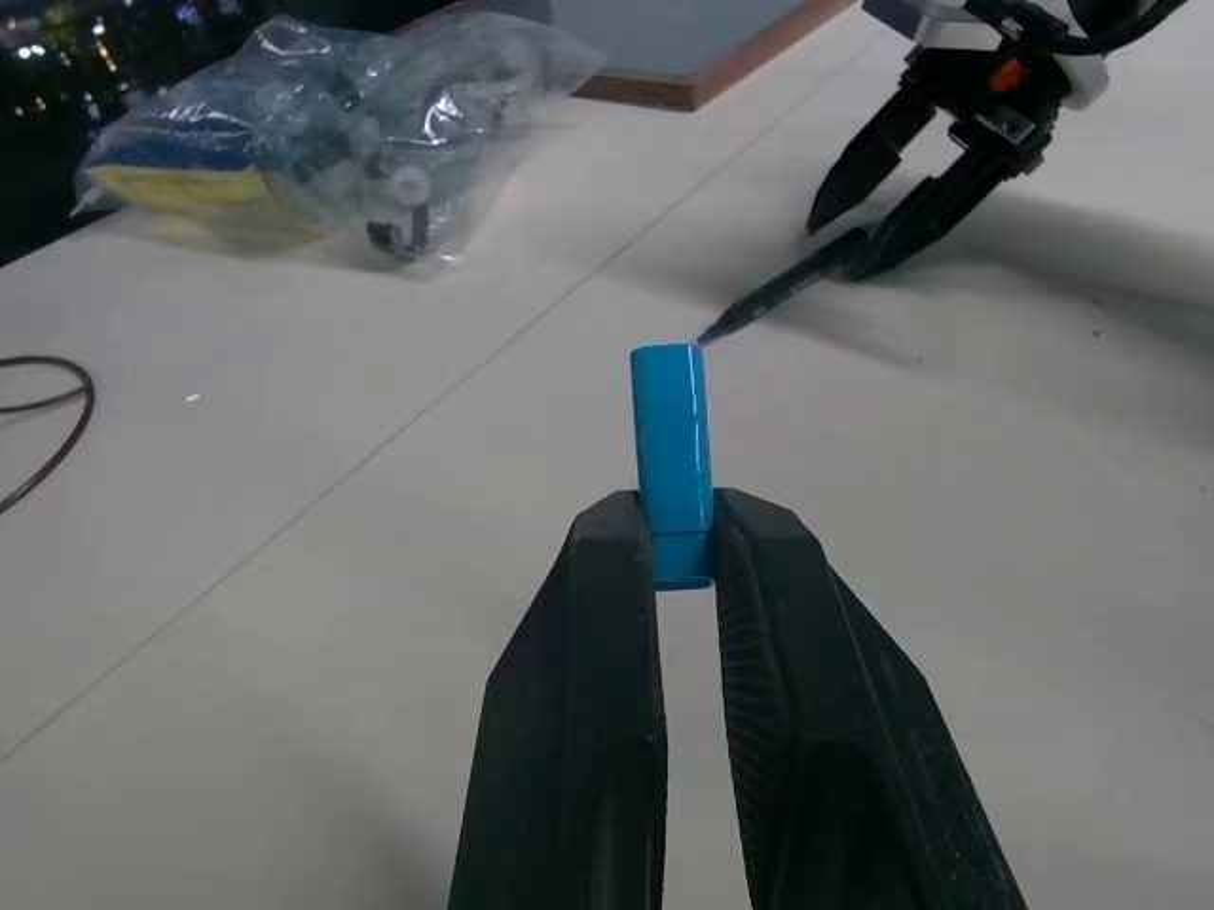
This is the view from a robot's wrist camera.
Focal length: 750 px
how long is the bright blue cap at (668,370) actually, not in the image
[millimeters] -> It comes to about 34 mm.
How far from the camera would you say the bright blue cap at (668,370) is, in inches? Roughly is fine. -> Its depth is about 4 in.
